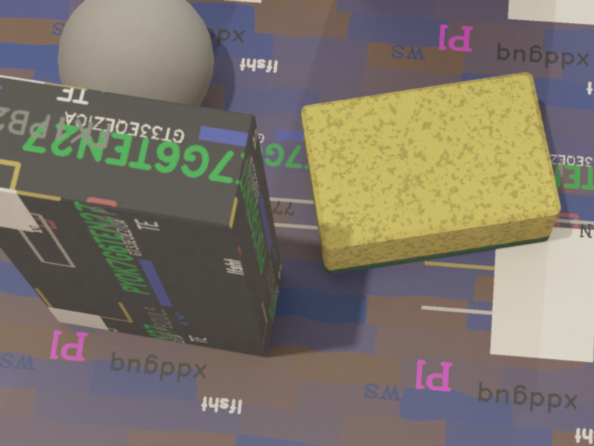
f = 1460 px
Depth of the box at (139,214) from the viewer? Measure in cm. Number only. 45.3
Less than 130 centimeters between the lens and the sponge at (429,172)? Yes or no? Yes
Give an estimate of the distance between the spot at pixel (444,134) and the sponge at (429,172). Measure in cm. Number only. 1.8
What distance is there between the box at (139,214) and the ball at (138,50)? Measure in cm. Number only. 15.8
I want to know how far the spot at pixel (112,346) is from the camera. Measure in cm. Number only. 62.4
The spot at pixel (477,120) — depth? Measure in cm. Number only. 60.6
